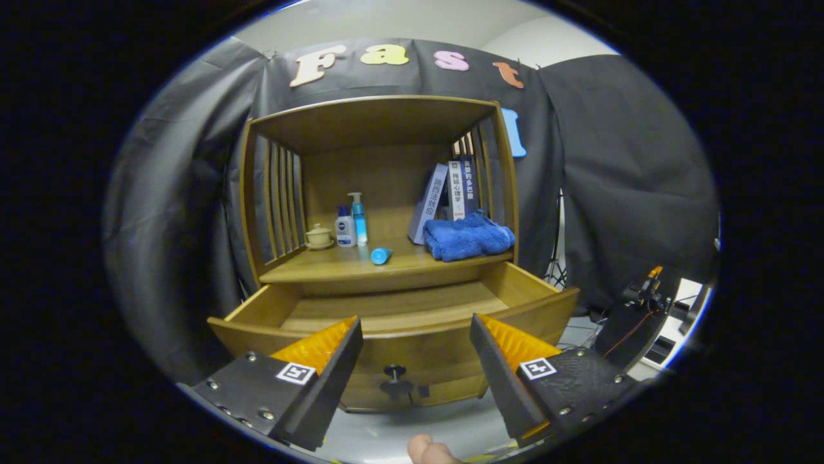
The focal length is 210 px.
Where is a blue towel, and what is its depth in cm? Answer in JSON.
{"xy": [470, 237], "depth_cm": 40.2}
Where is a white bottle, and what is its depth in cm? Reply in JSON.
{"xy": [344, 223], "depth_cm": 58.0}
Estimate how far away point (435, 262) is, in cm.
41.3
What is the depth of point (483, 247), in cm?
40.4
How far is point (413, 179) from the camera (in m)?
0.683
